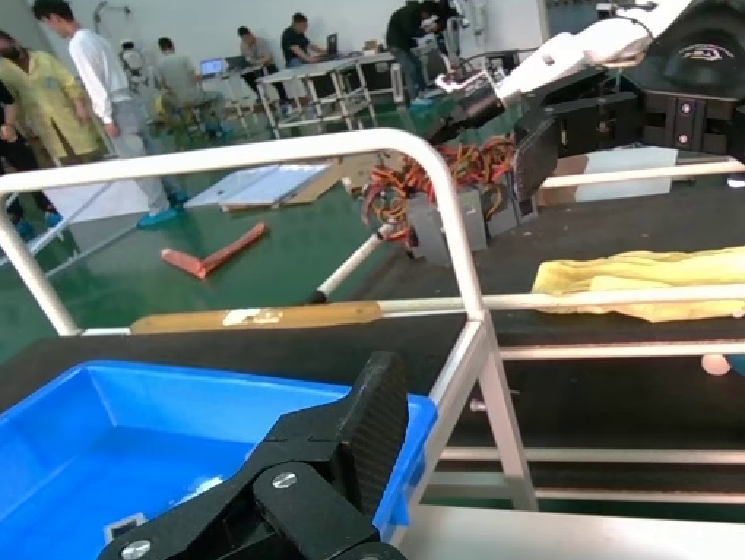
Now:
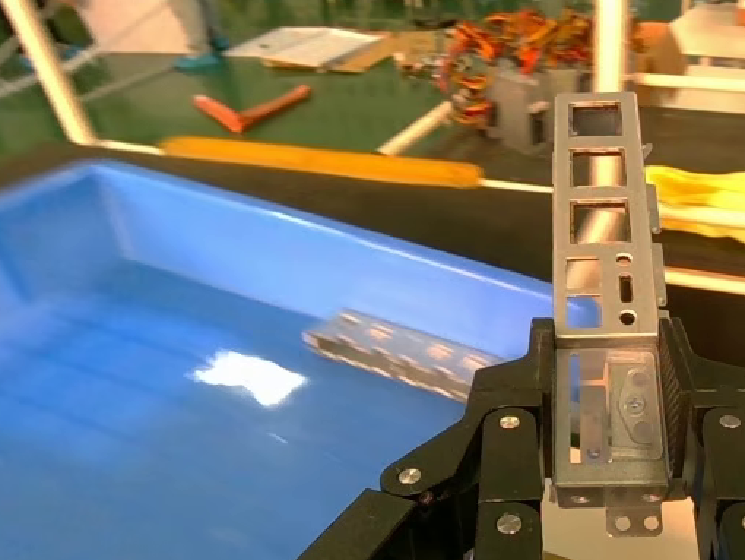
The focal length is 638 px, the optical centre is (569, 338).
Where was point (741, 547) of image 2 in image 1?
on the gripper
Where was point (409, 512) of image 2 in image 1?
on the gripper
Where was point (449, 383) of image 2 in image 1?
hidden
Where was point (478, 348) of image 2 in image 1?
hidden
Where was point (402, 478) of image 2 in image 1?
on the gripper
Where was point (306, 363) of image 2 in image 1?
hidden
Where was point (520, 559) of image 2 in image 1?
on the gripper
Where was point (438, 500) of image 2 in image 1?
on the gripper
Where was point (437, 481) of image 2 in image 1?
on the gripper
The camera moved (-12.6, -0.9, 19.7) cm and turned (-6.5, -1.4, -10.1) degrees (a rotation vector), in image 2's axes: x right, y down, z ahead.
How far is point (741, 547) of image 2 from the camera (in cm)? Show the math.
Match in image 1: it moves with the camera, so can't triangulate
Depth ~ 9.0 cm
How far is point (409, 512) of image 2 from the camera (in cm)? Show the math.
Match in image 1: it moves with the camera, so can't triangulate
Depth ~ 9.9 cm
